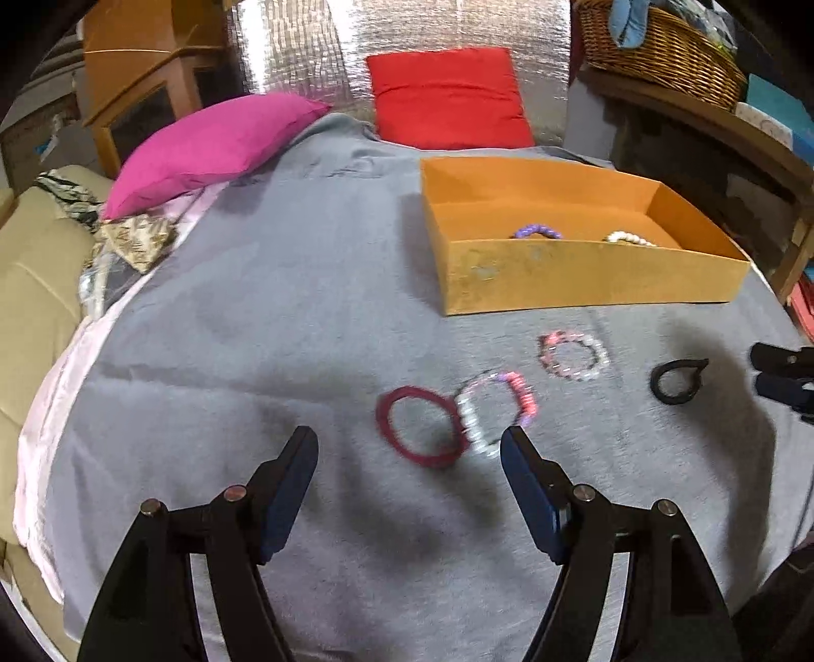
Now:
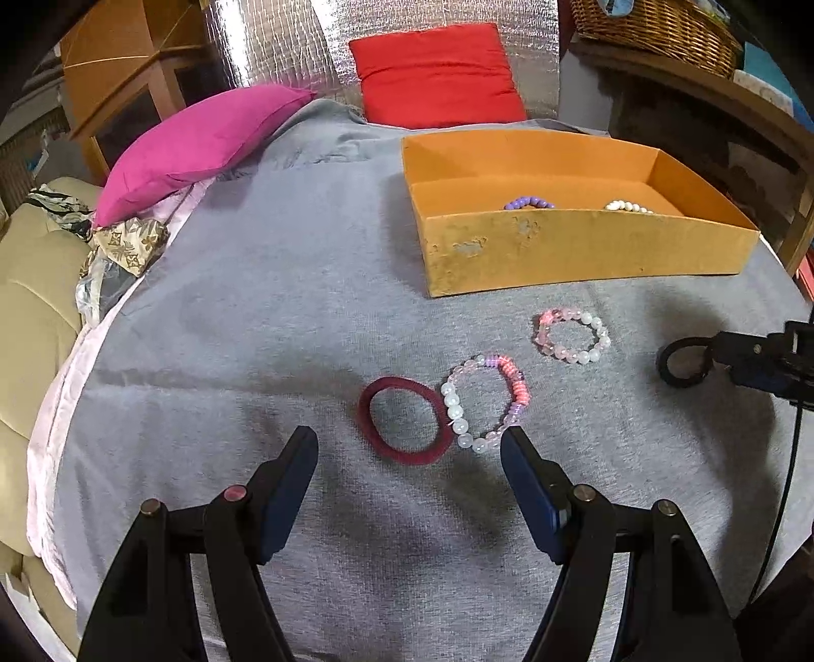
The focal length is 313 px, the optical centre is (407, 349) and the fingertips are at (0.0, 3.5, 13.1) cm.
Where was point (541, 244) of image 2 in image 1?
[550, 271]
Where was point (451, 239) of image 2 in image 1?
[469, 262]
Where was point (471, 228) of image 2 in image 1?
[488, 253]
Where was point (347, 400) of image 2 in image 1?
[367, 407]
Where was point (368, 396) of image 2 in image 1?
[387, 404]
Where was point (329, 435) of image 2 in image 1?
[349, 439]
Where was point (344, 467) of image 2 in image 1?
[365, 469]
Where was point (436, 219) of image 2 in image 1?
[456, 243]
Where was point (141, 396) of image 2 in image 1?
[149, 392]
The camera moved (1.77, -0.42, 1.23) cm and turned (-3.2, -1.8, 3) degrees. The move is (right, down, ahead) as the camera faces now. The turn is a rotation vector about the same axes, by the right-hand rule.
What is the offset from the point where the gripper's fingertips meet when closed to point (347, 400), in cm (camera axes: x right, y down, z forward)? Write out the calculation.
Match in image 1: (367, 407)
Lens distortion: small
Corrected for the turn = (367, 407) rotated by (3.2, 1.8, -3) degrees = (380, 391)
Shift in x = 380 - 347 = 33 px
Pixels from centre = 380 - 407 = -27 px
Depth = (focal length * move right - pixels from centre * move ahead) / shift = (313 * 1.77 - (-27) * 1.23) / 33 = (554.01 - (-33.21)) / 33 = 587.22 / 33 = 17.8 cm
Right of the camera = (x - centre x) * depth / focal length = (347 - 407) * 17.8 / 313 = -3.4 cm
Down from the camera = (y - centre y) * depth / focal length = (400 - 349) * 17.8 / 313 = 2.9 cm
Offset = (right, down, depth) - fingertips = (-3.4, 2.9, 17.8) - (0.0, 3.5, 13.1) = (-3.4, -0.6, 4.7) cm
Between the fingers? no
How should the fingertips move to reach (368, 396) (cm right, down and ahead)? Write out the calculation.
Match in image 1: (387, 404)
Lens distortion: small
Corrected for the turn = (387, 404) rotated by (3.2, 1.8, -3) degrees = (399, 387)
Shift in x = 399 - 368 = 31 px
Pixels from centre = 399 - 407 = -8 px
Depth = (focal length * move right - pixels from centre * move ahead) / shift = (313 * 1.77 - (-8) * 1.23) / 31 = (554.01 - (-9.84)) / 31 = 563.85 / 31 = 18.2 cm
Right of the camera = (x - centre x) * depth / focal length = (368 - 407) * 18.2 / 313 = -2.3 cm
Down from the camera = (y - centre y) * depth / focal length = (396 - 349) * 18.2 / 313 = 2.7 cm
Offset = (right, down, depth) - fingertips = (-2.3, 2.7, 18.2) - (0.0, 3.5, 13.1) = (-2.3, -0.8, 5.1) cm
Between the fingers? no
